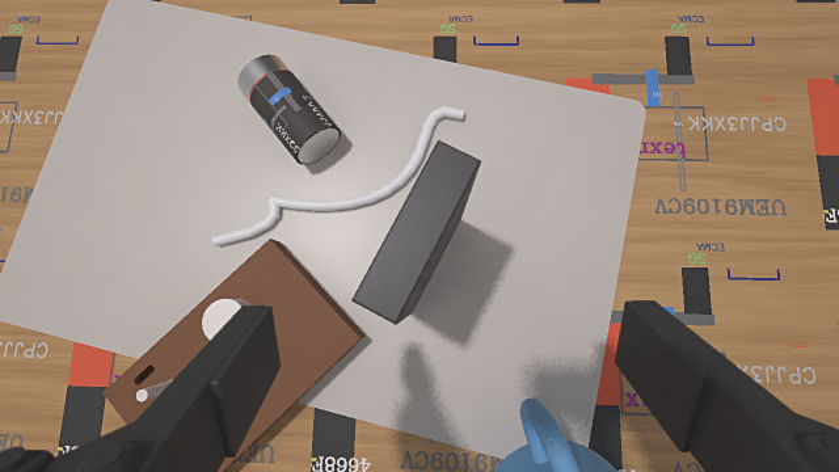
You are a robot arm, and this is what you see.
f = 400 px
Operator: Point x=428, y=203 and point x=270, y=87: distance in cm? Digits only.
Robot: 15
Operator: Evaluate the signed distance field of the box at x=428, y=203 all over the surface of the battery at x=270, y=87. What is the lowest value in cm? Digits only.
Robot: 7
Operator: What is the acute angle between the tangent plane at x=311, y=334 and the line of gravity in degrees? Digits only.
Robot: 90
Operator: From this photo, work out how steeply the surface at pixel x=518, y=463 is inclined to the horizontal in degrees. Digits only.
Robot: 90
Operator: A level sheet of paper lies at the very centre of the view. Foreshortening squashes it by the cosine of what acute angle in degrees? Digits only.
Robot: 9
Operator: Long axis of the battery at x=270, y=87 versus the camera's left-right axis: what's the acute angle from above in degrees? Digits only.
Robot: 51
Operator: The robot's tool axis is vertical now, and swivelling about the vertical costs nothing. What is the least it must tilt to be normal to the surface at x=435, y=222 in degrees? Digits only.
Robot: 0
